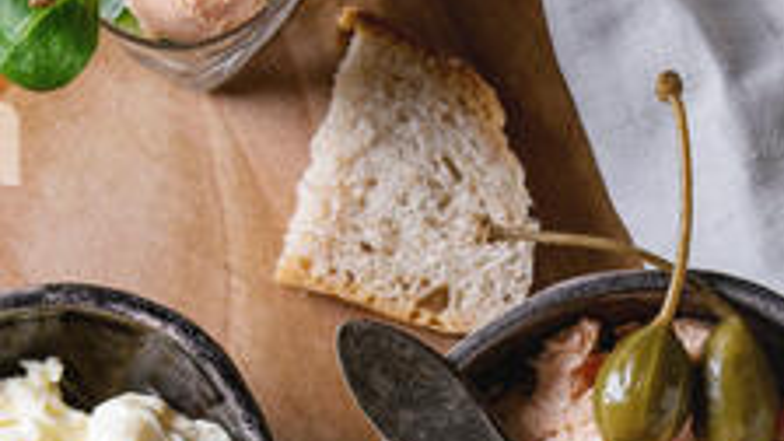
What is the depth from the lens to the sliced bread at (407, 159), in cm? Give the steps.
Edge pixels: (470, 67), (386, 319)
Physical span parallel to the image plane ≈ 5.9 cm
Span in pixels = √((470 − 386)² + (319 − 67)²) = 266 px
Focal length ≈ 3050 px
Depth = focal length × physical span / span in pixels = 3050 × 5.9 / 266 = 67.7 cm
